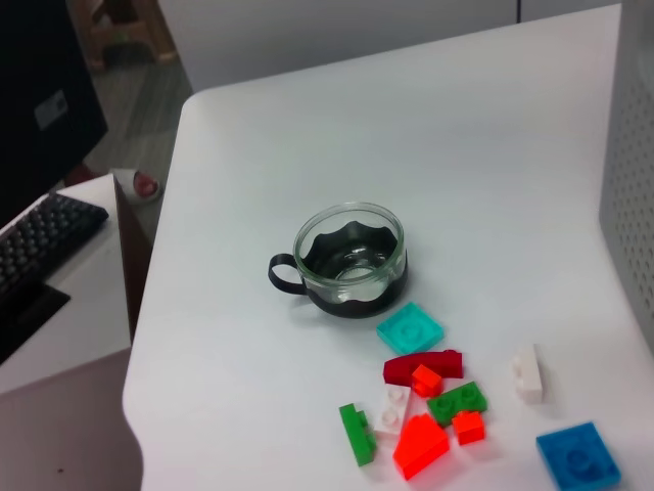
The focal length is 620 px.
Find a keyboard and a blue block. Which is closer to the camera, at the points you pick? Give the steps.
Keyboard: pixel (37, 244), depth ≈ 83.6 cm
Blue block: pixel (579, 464), depth ≈ 32.0 cm
Comparison: 32.0 < 83.6
Closer to the camera: blue block
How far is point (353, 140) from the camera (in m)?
0.567
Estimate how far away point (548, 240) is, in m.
0.437
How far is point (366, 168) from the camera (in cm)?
53.5
